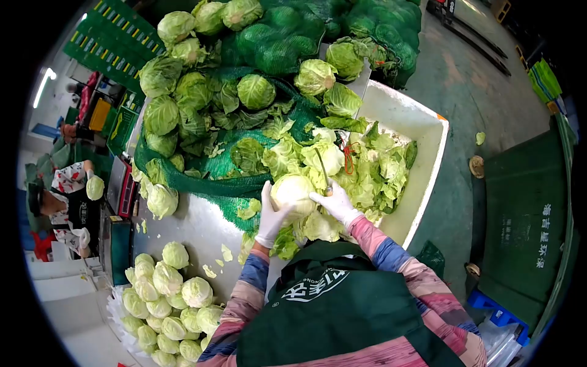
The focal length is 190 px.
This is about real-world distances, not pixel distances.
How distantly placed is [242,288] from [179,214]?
53.5 centimetres

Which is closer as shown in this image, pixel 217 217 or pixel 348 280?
pixel 348 280

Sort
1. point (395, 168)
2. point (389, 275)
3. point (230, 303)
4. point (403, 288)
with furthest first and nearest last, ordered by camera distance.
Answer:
point (395, 168) → point (230, 303) → point (389, 275) → point (403, 288)

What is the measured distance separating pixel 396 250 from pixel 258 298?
0.314 metres

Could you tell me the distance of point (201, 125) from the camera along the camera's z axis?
1.769ft

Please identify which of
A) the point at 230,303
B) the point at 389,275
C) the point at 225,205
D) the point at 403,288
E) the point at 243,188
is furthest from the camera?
the point at 225,205

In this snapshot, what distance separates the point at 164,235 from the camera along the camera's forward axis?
689 mm

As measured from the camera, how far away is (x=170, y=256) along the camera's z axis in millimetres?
549

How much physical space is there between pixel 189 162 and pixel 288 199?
523 mm

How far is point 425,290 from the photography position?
0.227 metres

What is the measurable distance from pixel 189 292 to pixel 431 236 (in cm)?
159.0

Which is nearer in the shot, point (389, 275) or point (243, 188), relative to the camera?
point (389, 275)

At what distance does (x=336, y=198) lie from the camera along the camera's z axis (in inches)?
18.29

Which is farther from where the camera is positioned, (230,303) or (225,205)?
(225,205)

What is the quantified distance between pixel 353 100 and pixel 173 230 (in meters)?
0.905

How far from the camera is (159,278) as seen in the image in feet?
1.515

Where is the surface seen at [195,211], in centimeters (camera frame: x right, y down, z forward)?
(-42.3, 9.9, 66.1)

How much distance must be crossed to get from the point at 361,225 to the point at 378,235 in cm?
4.8

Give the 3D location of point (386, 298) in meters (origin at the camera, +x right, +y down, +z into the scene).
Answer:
(0.115, 0.151, 0.202)

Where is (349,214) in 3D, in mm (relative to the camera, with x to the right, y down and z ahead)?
(117, 67, 440)

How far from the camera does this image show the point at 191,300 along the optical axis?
49.3cm

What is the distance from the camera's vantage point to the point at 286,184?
482mm

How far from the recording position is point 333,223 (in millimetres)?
588
